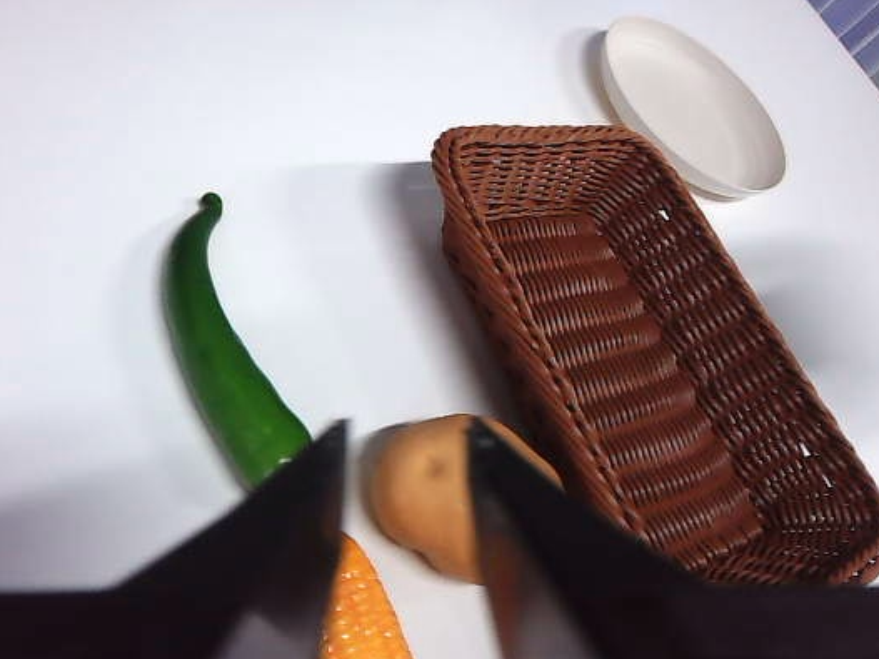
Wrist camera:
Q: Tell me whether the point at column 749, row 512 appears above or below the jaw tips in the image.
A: Below.
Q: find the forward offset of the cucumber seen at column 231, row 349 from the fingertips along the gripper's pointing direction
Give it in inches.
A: 7.0 in.
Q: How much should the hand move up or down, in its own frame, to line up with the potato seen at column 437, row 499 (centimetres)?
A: Down by 11.5 cm.
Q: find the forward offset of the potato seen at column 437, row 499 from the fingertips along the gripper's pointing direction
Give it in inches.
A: 5.7 in.
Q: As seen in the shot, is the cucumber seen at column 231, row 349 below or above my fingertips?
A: Above.
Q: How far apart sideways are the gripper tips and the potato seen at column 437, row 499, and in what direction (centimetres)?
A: Right by 1.2 cm.
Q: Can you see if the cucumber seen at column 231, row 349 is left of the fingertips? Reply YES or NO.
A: YES.
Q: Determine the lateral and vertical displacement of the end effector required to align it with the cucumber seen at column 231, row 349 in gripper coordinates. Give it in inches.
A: Left by 3.0 in; down by 2.5 in.
